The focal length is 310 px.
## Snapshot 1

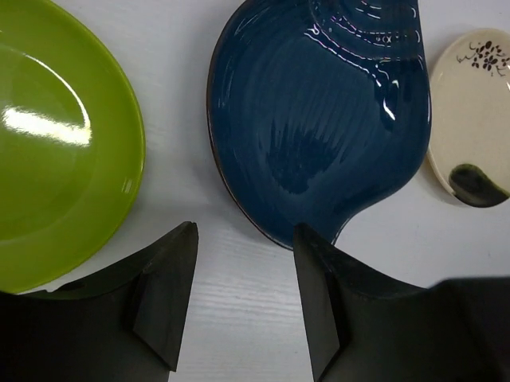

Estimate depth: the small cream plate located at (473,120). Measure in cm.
27.8 centimetres
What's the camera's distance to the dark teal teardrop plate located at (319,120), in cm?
20.5 centimetres
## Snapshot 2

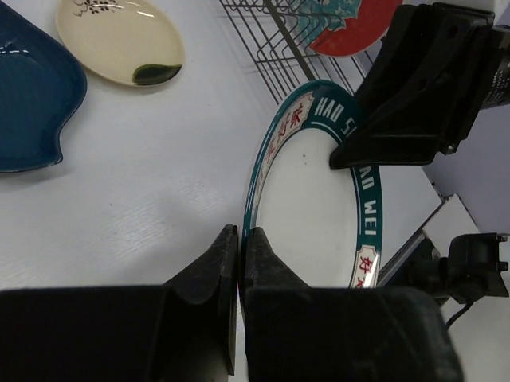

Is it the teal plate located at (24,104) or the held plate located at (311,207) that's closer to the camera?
The held plate
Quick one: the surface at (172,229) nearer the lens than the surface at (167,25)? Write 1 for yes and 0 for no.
1
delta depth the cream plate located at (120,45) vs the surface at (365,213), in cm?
12.2 centimetres
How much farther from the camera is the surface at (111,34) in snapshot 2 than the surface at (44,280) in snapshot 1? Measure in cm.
24.0 centimetres
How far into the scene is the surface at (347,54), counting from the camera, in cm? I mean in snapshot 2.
55.0 centimetres
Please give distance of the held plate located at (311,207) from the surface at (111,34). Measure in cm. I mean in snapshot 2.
35.6 centimetres
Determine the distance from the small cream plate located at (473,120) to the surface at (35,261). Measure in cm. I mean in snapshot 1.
34.7 centimetres
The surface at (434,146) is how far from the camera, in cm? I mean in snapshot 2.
23.0 centimetres
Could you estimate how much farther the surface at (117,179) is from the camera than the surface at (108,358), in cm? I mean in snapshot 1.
10.3 centimetres
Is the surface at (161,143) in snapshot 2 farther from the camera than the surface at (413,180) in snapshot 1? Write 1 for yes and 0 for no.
1
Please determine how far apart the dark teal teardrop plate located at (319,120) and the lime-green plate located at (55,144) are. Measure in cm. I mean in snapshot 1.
15.4 centimetres
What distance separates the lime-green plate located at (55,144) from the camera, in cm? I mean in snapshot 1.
16.3 centimetres
